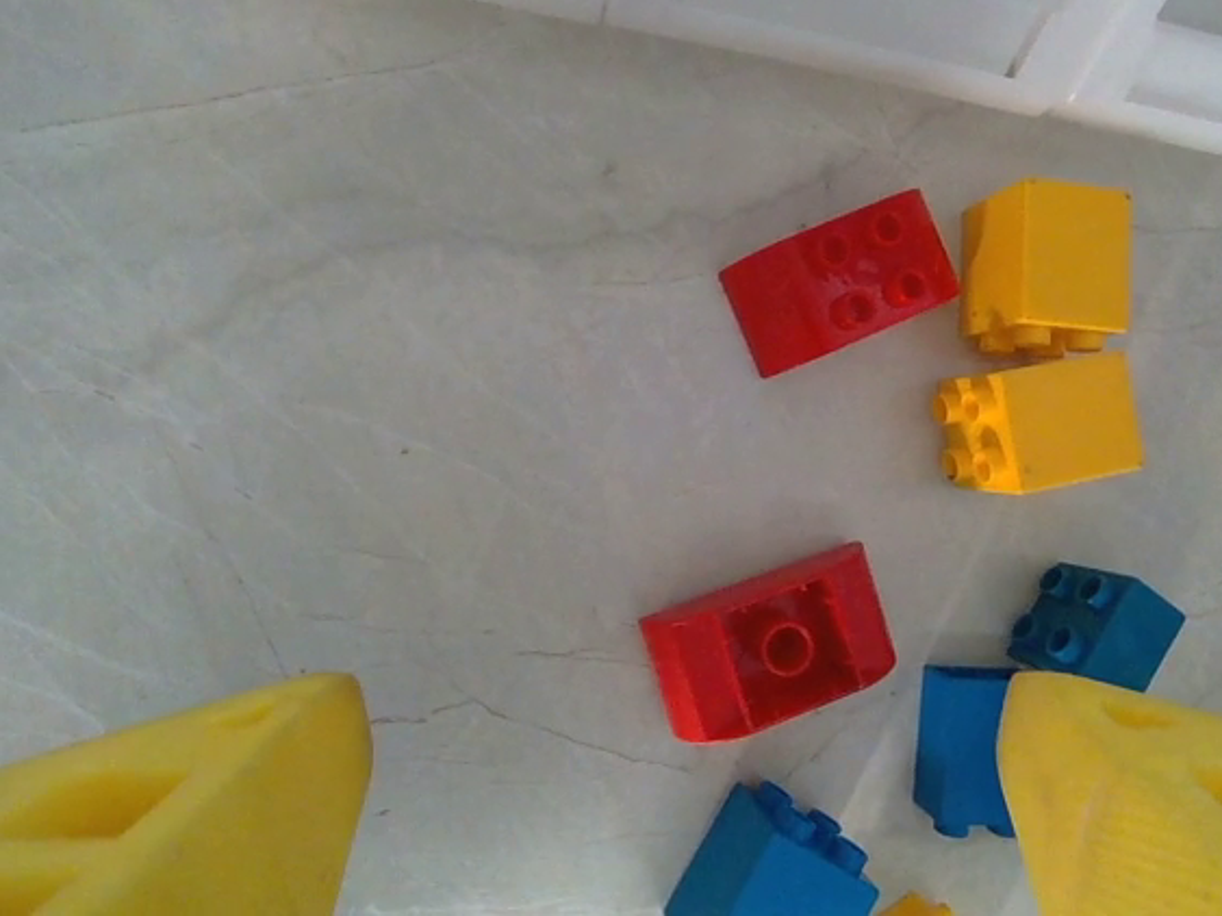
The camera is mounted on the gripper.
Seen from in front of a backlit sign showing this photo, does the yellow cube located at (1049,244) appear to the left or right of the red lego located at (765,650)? Right.
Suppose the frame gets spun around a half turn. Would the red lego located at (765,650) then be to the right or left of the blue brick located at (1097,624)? Right.
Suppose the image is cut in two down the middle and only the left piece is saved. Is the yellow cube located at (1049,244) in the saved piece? No.
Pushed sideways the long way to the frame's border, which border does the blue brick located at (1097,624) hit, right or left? Left.
